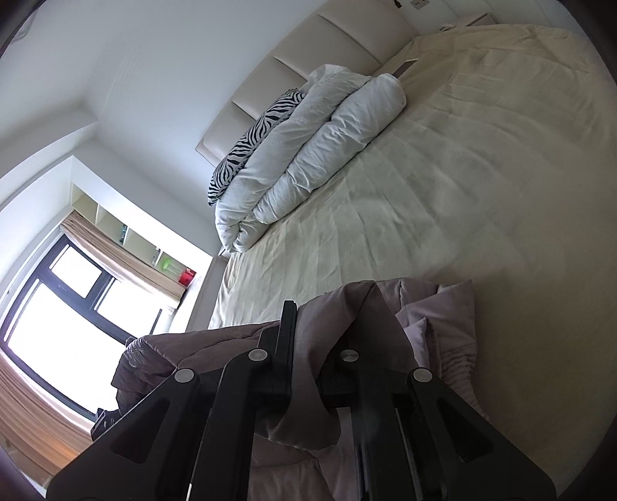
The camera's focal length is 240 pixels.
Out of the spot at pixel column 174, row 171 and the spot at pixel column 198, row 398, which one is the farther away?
the spot at pixel column 174, row 171

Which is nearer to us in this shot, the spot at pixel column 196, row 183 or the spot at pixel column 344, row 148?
The spot at pixel column 344, row 148, by the look of it.

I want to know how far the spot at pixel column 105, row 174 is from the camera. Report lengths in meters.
Estimated at 1.5 m.

